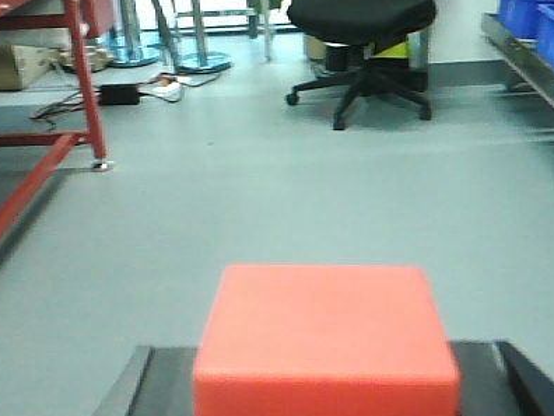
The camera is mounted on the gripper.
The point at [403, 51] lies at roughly 3.2 m from the camera.
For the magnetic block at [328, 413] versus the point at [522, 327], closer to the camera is the magnetic block at [328, 413].
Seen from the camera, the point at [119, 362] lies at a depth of 1.6 m.
